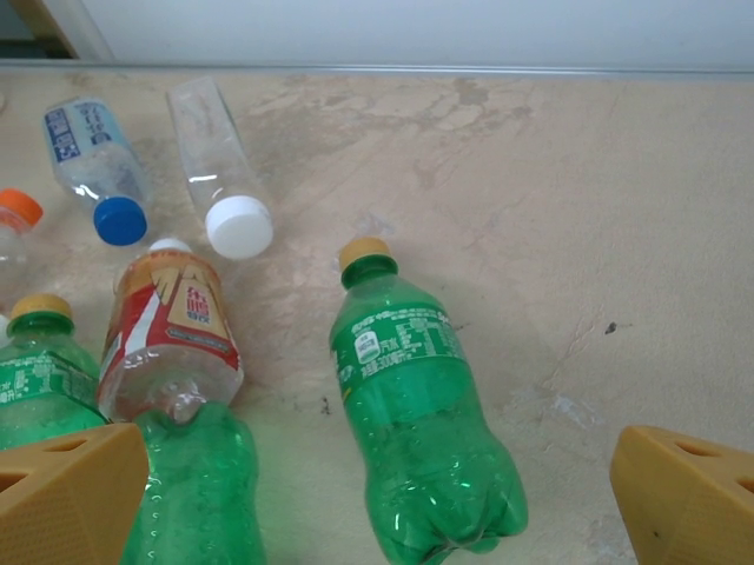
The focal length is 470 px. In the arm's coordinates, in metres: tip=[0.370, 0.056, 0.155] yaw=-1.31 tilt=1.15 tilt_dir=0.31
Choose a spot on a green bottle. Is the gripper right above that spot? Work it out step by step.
Green bottle: at (418, 424)
Where the gripper would land: (408, 535)
Gap right in the image ≈ 0.005 m
Gap up in the image ≈ 0.039 m
Image right, in the arm's axes = (cos(yaw), sin(yaw)) = (cos(-1.31), sin(-1.31)) = (0.258, -0.966)
Image up, in the arm's axes = (-sin(yaw), cos(yaw)) = (0.966, 0.258)
Move = gap right · image right + gap up · image up = 0.005 · (0.258, -0.966) + 0.039 · (0.966, 0.258) = (0.039, 0.005) m
Goal = tip + move = (0.370, 0.056) + (0.039, 0.005) = (0.409, 0.061) m
Distance to move = √(0.039² + 0.005²) = 0.039 m
Lined up (within 0.02 m)? 0.039 ≥ 0.02, so no
